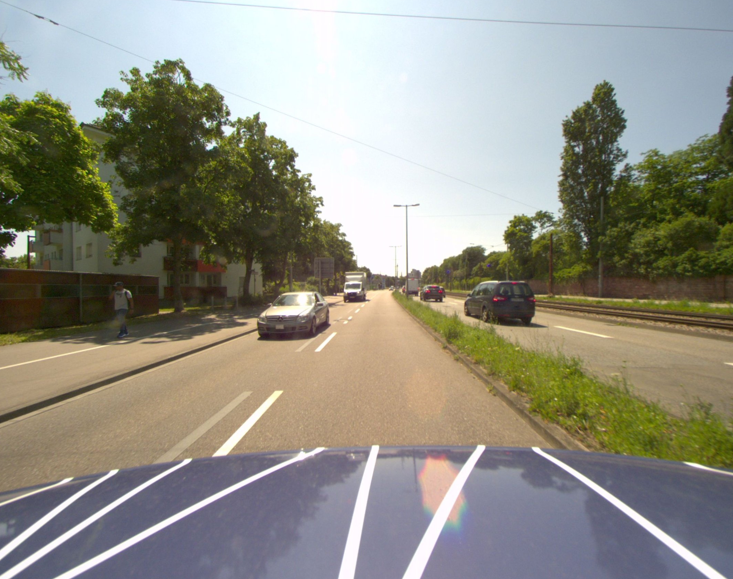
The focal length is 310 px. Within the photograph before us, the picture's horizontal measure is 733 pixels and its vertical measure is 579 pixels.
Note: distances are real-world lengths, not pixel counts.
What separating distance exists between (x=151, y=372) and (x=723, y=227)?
122 feet

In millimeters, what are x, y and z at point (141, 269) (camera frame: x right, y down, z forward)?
(-19682, -1722, 28006)

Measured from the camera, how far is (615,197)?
32.4m

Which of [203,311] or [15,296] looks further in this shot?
[203,311]

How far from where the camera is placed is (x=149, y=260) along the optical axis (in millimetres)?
28496

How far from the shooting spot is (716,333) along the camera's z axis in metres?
9.84

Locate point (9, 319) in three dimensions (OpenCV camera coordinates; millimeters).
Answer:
(-12325, 1046, 11219)

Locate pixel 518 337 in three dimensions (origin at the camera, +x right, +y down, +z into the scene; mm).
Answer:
(4979, 1585, 10075)

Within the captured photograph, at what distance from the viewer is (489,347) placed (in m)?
7.51

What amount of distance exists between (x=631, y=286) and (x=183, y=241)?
36.1 m

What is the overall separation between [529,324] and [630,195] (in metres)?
32.7

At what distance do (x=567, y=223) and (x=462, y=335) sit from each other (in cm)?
3433

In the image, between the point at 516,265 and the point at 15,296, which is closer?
the point at 15,296

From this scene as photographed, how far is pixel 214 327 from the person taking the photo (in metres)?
12.9

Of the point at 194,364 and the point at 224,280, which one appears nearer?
the point at 194,364

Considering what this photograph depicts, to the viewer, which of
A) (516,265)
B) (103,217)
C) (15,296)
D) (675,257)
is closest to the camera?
(15,296)

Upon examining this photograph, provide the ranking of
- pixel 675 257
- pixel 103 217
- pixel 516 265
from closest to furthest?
pixel 103 217 < pixel 675 257 < pixel 516 265

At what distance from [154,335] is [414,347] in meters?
8.71

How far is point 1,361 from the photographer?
287 inches

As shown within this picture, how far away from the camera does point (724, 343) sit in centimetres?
853

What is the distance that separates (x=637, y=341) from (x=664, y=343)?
25.3 inches

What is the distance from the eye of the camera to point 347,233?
62.8 meters

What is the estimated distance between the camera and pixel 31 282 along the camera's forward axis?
11895 millimetres
